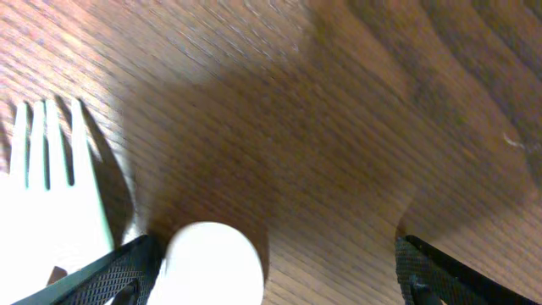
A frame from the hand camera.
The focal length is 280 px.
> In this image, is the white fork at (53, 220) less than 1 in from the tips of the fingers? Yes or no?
No.
